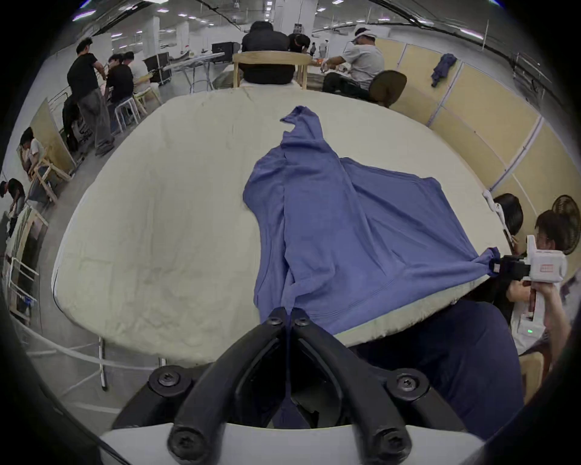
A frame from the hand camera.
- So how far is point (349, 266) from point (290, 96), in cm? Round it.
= 82
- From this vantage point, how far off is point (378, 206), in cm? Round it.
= 33
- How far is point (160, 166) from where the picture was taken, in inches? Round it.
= 13
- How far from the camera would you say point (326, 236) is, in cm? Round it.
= 27
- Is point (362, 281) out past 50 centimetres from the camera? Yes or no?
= no
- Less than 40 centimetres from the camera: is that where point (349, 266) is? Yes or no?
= yes
